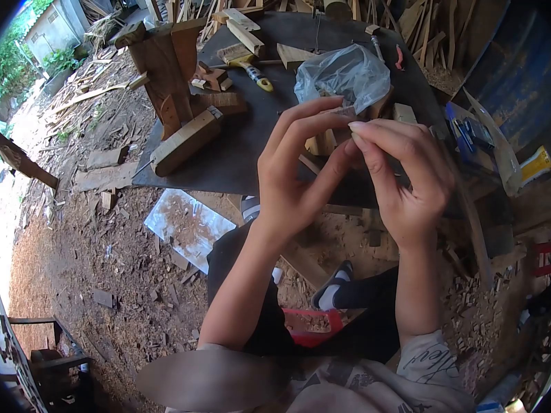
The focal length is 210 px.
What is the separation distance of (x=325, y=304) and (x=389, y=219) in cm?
75.8

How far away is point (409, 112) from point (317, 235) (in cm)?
83.5

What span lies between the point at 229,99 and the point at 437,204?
321mm

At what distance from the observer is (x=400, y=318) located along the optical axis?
10.81 inches

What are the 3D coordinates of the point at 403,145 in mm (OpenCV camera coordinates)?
(89, -43, 124)

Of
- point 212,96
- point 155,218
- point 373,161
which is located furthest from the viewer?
point 155,218

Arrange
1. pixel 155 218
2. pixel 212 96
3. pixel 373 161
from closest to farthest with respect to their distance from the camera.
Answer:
pixel 373 161 < pixel 212 96 < pixel 155 218

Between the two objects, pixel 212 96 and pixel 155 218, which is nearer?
pixel 212 96

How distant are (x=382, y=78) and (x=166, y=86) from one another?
1.165 feet

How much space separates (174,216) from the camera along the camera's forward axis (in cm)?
116.7

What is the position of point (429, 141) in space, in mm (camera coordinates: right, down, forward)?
(121, -52, 129)

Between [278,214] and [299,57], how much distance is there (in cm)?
32.5

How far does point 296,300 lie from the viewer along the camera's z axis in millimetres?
993

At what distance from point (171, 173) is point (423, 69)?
2723mm

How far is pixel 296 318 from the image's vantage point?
96.6cm

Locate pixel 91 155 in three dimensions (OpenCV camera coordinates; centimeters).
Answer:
(-171.3, -47.3, 136.3)

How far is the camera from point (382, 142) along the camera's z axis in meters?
0.135

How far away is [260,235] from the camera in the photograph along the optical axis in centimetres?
23.5

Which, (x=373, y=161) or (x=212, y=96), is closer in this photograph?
(x=373, y=161)

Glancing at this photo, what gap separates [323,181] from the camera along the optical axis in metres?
0.185

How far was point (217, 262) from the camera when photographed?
354 mm

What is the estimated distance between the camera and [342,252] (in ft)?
3.342
